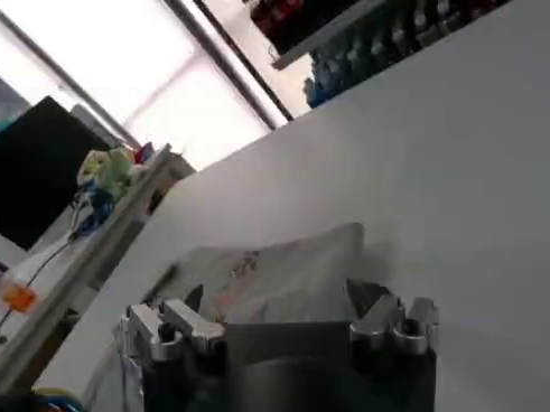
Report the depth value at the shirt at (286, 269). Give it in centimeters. 32.7 centimeters
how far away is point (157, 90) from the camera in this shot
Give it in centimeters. 255.0 centimeters
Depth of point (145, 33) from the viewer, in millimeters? 2246 millimeters
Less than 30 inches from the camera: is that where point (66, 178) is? no
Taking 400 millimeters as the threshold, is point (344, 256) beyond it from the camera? no
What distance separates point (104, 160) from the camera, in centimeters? 130.9 centimeters
